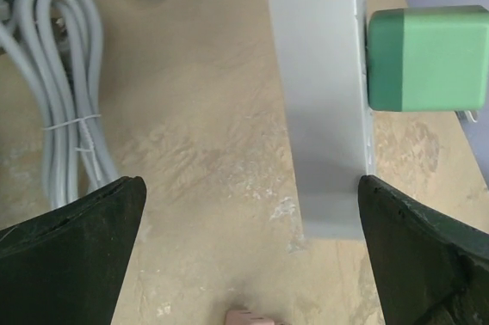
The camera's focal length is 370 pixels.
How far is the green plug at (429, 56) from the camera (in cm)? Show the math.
Physical span ≈ 3.9 cm
Edge pixels: (429, 8), (431, 110)
Apparent span = √((431 − 429)² + (110 − 8)²) = 102 px
Depth = focal length × physical span ÷ apparent span = 370 × 3.9 ÷ 102 = 14.1 cm
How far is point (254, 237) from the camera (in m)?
0.338
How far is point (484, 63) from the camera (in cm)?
13.5
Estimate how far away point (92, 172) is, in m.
0.239
